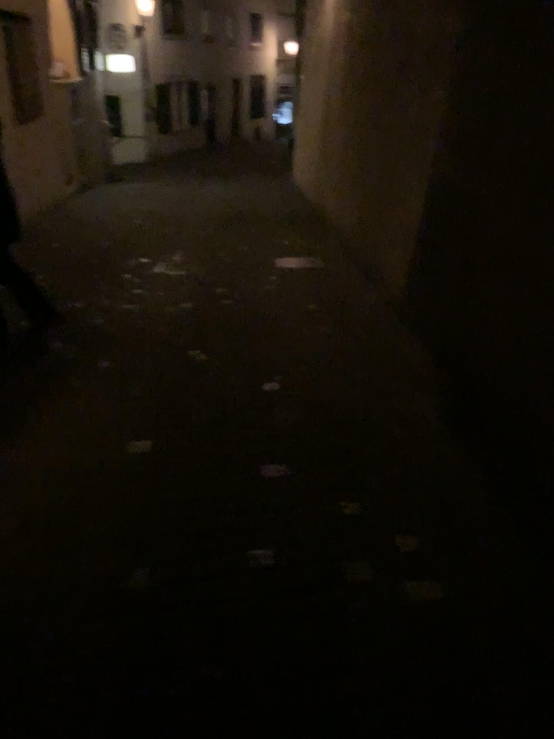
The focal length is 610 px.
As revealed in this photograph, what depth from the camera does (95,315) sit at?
4.62 metres

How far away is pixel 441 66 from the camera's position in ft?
11.5

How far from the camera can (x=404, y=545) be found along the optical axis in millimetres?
2051

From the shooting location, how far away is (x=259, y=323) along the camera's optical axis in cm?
444

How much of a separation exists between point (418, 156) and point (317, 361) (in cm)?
151

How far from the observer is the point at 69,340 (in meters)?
4.03

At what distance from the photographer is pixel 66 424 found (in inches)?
115

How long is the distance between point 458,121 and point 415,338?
134 centimetres

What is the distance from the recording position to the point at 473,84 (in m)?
2.78

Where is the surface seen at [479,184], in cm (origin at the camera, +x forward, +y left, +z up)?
(251, -83, 72)

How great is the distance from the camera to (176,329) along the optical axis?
4332 millimetres

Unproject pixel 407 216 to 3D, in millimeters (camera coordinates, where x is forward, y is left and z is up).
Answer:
(4113, -878, 971)

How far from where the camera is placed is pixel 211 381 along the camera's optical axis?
3.45m

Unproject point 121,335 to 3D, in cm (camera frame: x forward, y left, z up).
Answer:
(420, 106, 18)
